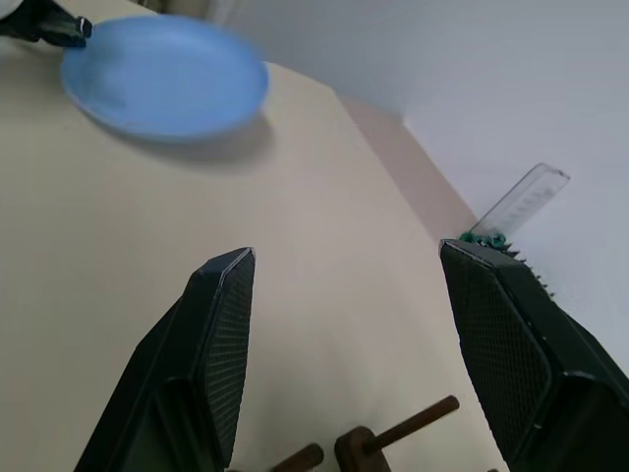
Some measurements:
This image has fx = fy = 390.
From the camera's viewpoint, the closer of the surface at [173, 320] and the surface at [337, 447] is the surface at [173, 320].
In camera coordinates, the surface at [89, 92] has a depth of 33 centimetres.
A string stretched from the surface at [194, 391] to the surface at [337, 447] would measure 22 centimetres.
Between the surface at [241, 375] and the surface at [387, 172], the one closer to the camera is the surface at [241, 375].
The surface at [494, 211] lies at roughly 63 centimetres from the camera.
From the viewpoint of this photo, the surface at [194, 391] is 6 centimetres away.
